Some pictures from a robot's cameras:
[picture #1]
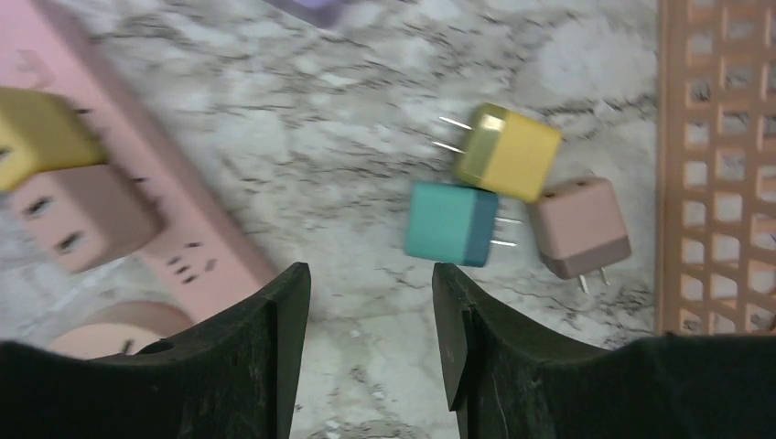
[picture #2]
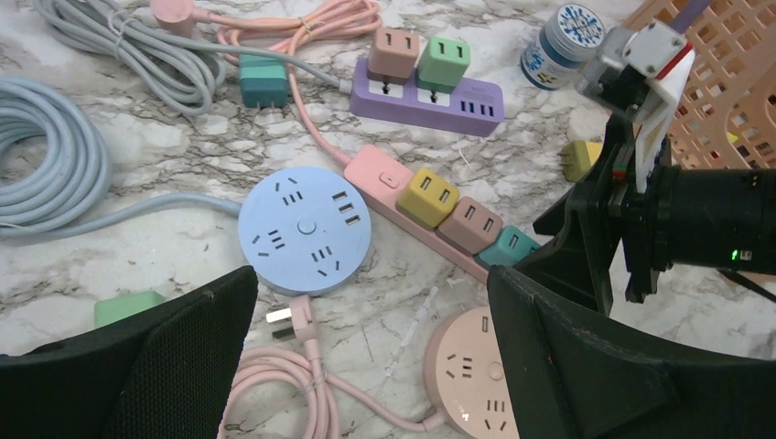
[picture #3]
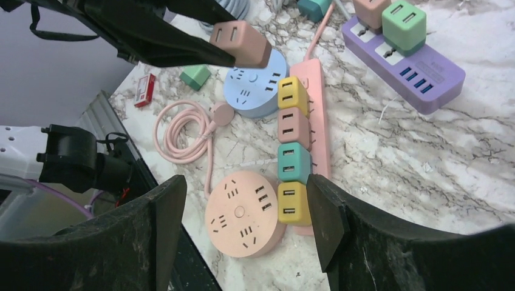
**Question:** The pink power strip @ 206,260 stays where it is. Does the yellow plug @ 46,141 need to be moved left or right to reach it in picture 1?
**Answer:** Right.

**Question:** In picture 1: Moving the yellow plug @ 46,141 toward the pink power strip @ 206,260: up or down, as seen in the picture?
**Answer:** Down.

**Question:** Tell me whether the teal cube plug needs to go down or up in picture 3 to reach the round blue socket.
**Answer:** Down.

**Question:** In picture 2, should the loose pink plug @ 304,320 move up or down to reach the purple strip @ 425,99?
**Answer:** Up.

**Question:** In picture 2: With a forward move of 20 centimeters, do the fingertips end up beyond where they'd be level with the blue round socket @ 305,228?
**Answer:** Yes.

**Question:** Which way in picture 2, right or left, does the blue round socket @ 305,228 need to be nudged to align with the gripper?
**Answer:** Right.

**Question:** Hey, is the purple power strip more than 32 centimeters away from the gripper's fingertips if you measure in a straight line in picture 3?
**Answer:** No.

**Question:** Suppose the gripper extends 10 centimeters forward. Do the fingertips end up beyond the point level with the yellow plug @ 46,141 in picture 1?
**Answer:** Yes.

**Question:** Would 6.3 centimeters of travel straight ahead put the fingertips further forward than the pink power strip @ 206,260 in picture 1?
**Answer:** Yes.

